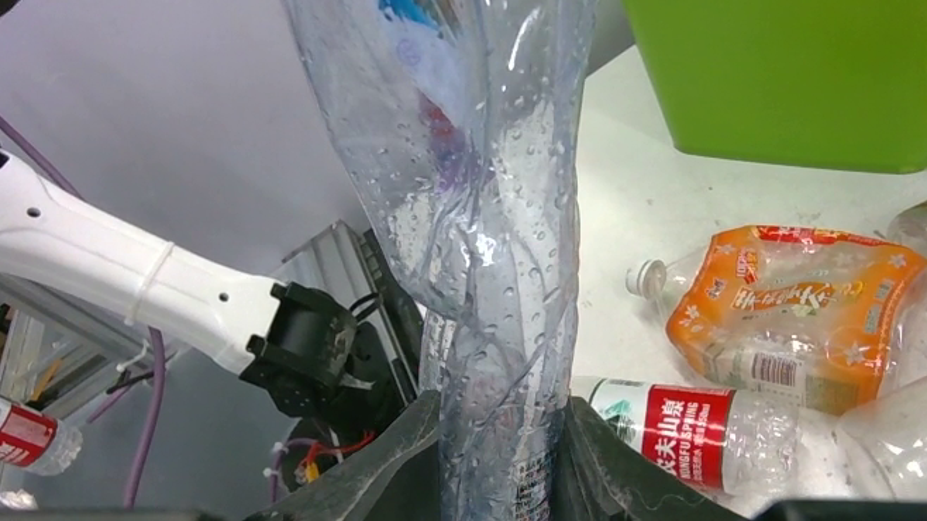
### To slide the tall lime-green plastic bin at (806, 79) toward the centre of the photo, which side of it should I push, left or right?
Right.

### The tall lime-green plastic bin at (806, 79) should sit in the middle of the final image. Trimming is not allowed, only adding canvas: which side, left or right?
Right.

